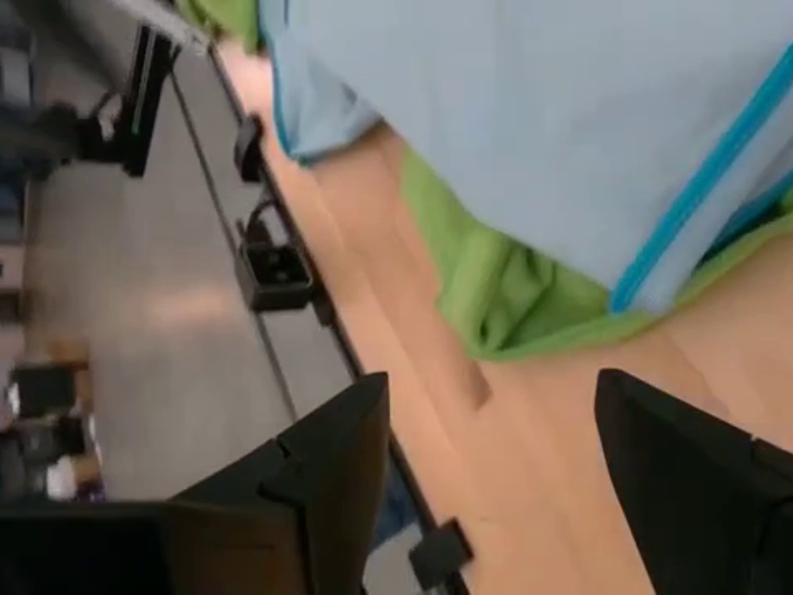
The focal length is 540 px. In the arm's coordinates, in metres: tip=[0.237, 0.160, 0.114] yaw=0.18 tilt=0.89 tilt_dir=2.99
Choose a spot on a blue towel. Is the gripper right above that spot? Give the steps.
Blue towel: at (612, 118)
Spot straight below the gripper: (735, 329)
Offset right in the picture: about -0.029 m
Offset up in the picture: about 0.072 m
Picture right, in the arm's axes = (cos(yaw), sin(yaw)) = (cos(0.18), sin(0.18)) = (0.984, 0.179)
Picture up, in the arm's axes = (-sin(yaw), cos(yaw)) = (-0.179, 0.984)
Move = offset right * picture right + offset up * picture up = -0.029 * (0.984, 0.179) + 0.072 * (-0.179, 0.984) = (-0.041, 0.066) m
Goal = tip + move = (0.237, 0.160) + (-0.041, 0.066) = (0.196, 0.226) m
Distance to move = sqrt((-0.041)^2 + 0.066^2) = 0.078 m
Lined up (within 0.02 m)? 0.078 >= 0.02, so no
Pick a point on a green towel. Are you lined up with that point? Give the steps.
Green towel: at (524, 308)
Spot straight below the gripper: (735, 329)
Offset right in the picture: about -0.078 m
Offset up in the picture: about 0.003 m
Picture right, in the arm's axes = (cos(yaw), sin(yaw)) = (cos(0.18), sin(0.18)) = (0.984, 0.179)
Picture up, in the arm's axes = (-sin(yaw), cos(yaw)) = (-0.179, 0.984)
Move = offset right * picture right + offset up * picture up = -0.078 * (0.984, 0.179) + 0.003 * (-0.179, 0.984) = (-0.077, -0.011) m
Goal = tip + move = (0.237, 0.160) + (-0.077, -0.011) = (0.160, 0.149) m
Distance to move = sqrt((-0.077)^2 + (-0.011)^2) = 0.078 m
Lined up (within 0.02 m)? 0.078 >= 0.02, so no
